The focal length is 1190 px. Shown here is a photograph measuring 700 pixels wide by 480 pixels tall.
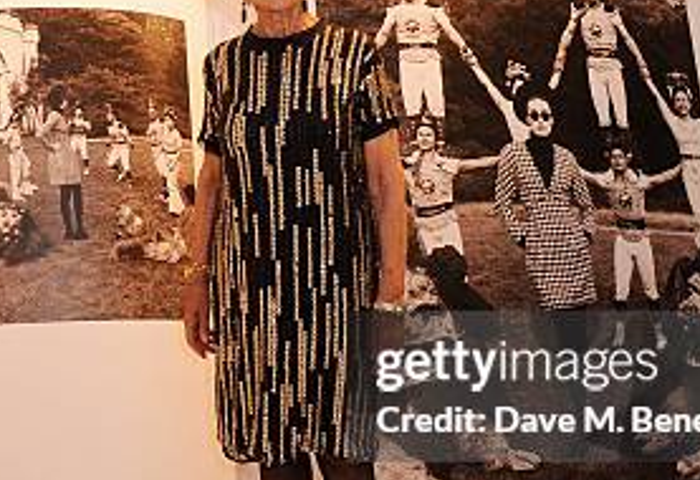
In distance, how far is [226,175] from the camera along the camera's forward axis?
204cm

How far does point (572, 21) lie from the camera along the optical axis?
266 centimetres

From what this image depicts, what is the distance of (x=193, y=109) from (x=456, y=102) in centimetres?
55

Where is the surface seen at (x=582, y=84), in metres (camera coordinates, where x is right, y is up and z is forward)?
(0.50, 0.34, 2.65)

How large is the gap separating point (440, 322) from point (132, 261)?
635 millimetres

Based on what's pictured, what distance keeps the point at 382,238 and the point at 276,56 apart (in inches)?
13.7

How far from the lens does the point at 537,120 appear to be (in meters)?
2.59

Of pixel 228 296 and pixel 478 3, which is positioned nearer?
pixel 228 296

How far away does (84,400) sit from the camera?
2215 mm

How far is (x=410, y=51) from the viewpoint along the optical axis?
98.0 inches

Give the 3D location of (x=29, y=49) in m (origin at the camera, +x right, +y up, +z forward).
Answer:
(-0.62, 0.37, 2.25)

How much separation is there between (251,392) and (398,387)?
32 cm

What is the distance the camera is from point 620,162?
267 centimetres

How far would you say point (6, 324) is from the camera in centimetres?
220

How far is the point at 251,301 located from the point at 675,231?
114cm

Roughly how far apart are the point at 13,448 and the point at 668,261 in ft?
4.76

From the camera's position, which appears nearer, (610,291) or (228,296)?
(228,296)

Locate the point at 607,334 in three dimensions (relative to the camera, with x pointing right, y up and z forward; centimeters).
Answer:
(54, -20, 263)

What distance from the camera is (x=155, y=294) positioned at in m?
2.30

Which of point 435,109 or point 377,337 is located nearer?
point 377,337

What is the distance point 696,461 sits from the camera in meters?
2.66
